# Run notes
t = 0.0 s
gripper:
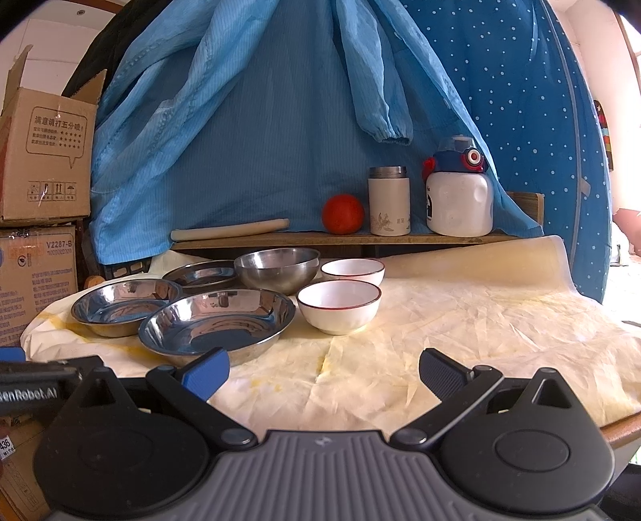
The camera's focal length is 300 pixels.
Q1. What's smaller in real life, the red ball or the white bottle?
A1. the red ball

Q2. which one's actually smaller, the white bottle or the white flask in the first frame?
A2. the white flask

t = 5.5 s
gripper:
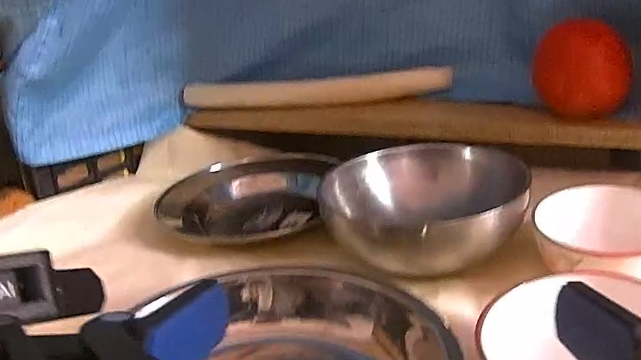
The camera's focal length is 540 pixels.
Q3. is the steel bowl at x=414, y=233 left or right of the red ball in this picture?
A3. left

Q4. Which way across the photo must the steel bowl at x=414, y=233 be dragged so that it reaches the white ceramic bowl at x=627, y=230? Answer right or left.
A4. right

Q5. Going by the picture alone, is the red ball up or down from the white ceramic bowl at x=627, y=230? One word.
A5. up

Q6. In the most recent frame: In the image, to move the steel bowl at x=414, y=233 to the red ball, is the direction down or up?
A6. up

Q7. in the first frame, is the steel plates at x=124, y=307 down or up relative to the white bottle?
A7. down

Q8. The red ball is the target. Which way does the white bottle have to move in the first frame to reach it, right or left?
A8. left

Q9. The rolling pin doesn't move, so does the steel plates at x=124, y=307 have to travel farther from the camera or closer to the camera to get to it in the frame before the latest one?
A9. farther

